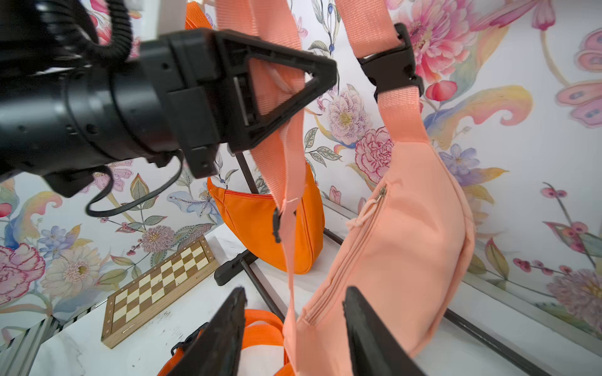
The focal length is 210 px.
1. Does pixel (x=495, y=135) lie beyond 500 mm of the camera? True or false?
false
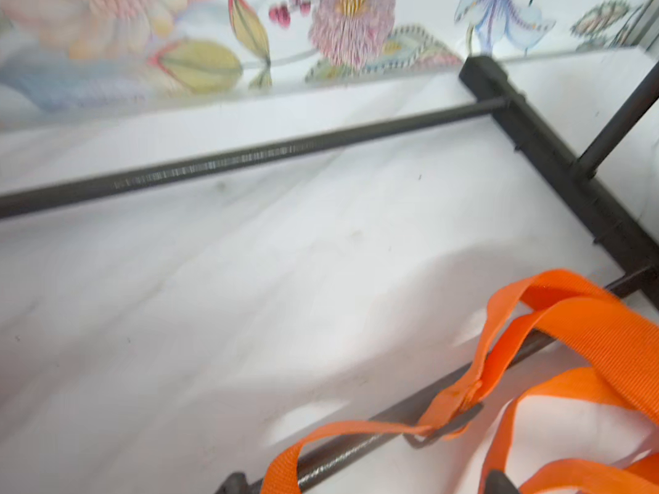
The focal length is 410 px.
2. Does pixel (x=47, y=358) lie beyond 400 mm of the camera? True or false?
false
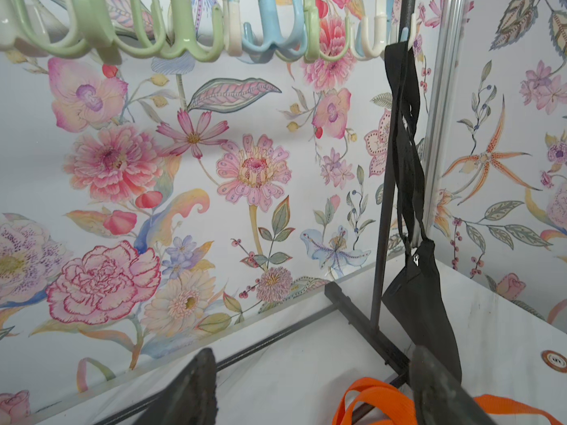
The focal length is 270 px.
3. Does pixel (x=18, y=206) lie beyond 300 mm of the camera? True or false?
true
